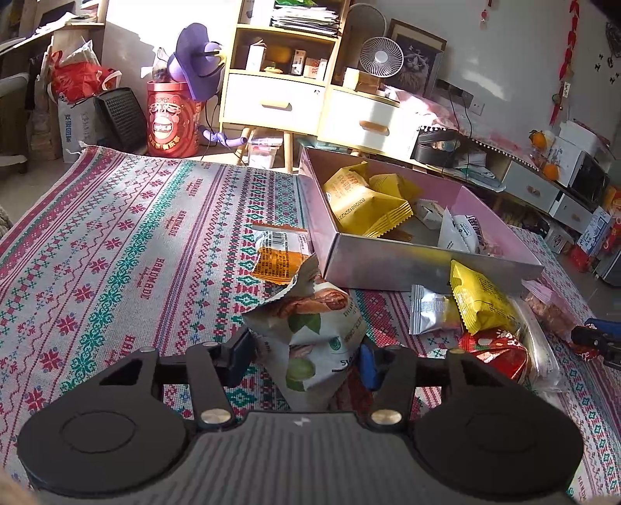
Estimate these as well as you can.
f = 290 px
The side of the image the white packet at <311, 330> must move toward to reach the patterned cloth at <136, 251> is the left.
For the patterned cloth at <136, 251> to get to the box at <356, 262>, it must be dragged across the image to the right.
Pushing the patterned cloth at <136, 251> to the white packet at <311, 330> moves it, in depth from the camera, closer
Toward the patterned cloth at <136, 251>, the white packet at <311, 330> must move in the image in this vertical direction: up.
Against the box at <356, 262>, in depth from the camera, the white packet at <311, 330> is closer.
